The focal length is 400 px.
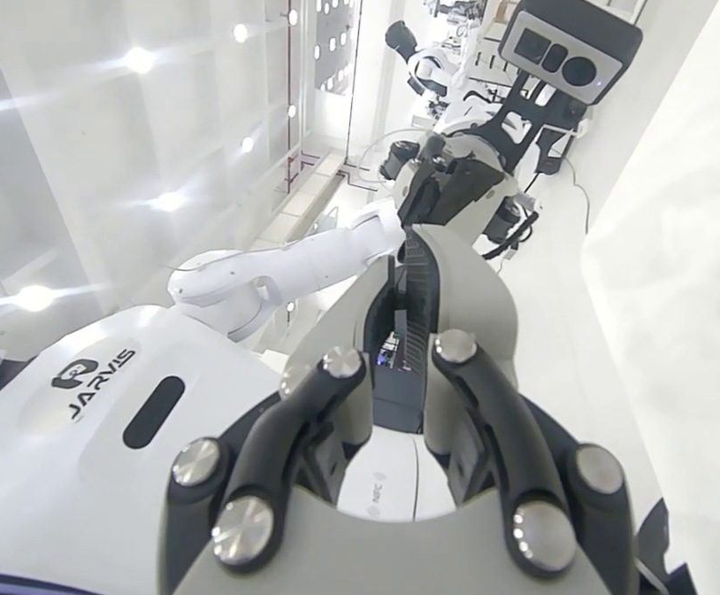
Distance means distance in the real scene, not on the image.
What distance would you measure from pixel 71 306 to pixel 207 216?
2.23 m

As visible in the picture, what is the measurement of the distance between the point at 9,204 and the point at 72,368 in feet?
17.92

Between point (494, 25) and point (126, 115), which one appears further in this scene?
point (126, 115)

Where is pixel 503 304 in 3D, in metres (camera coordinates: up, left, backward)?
(-0.001, -0.036, -0.096)

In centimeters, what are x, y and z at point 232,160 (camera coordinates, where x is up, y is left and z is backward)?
(239.9, 216.0, -677.6)

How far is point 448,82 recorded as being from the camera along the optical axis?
2.58 meters

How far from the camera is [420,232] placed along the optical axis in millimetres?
117

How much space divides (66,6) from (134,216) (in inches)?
94.12

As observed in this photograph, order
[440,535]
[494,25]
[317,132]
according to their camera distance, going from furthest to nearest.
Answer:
[317,132] > [494,25] > [440,535]

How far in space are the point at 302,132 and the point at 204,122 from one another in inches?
99.93

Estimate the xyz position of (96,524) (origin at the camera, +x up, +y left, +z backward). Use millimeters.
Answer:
(-173, 203, -356)

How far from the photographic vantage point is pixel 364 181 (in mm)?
7780

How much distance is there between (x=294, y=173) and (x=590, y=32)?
28.264 ft

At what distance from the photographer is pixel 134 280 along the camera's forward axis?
588.9cm

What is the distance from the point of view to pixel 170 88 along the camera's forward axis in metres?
5.30

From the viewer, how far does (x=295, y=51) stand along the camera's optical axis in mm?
7238

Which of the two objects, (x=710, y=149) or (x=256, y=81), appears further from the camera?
(x=256, y=81)

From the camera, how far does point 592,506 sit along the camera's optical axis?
6.6 cm

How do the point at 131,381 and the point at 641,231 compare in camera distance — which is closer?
the point at 131,381

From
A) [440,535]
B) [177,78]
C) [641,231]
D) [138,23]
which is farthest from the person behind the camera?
[177,78]

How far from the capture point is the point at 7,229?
4.59m

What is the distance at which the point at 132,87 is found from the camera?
4875 mm

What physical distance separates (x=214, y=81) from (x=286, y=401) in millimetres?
6959
